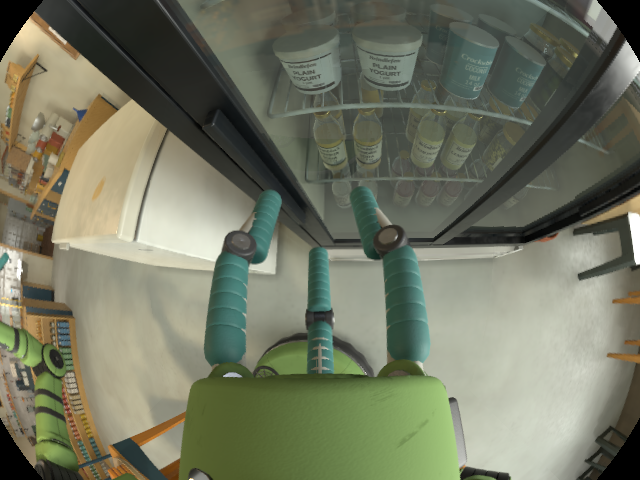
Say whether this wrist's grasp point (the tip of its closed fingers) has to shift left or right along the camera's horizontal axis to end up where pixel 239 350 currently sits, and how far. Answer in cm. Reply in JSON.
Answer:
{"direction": "left", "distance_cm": 2.2}

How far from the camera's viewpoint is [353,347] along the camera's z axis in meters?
0.88

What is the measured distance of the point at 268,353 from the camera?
83.7 cm

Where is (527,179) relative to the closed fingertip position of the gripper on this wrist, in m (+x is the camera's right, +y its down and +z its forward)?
(0.313, -0.084, 0.088)

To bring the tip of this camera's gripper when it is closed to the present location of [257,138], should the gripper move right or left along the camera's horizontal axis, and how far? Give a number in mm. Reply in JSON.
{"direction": "left", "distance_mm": 63}

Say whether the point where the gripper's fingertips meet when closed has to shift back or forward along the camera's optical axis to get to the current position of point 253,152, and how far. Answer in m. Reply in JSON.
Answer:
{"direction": "forward", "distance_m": 0.095}

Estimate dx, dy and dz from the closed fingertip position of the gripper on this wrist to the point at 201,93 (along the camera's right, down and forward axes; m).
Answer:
(-0.097, -0.116, 0.007)

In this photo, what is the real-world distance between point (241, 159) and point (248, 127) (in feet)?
0.12

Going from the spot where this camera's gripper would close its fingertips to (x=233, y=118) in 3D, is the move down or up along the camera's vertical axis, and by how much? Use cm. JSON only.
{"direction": "up", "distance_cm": 10.7}

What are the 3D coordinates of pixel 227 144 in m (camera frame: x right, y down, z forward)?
(-0.087, -0.089, 0.181)

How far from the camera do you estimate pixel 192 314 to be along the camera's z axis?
46.00 inches

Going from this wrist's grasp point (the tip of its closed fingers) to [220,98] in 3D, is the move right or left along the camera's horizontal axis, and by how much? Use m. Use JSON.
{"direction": "left", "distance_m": 0.082}

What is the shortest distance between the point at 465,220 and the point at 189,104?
53.1cm

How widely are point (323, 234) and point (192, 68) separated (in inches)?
20.36

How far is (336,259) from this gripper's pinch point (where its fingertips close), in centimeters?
89.7

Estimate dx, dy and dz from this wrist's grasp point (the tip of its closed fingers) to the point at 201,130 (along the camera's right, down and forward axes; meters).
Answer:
(-0.119, -0.105, 0.054)

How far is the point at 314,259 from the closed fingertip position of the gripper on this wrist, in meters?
0.03

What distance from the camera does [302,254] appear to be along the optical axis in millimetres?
1108

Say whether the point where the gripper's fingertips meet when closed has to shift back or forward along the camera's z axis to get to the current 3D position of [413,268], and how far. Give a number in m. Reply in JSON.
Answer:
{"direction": "back", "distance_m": 0.058}

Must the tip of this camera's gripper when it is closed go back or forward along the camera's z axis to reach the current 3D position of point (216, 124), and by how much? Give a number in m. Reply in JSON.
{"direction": "forward", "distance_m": 0.027}
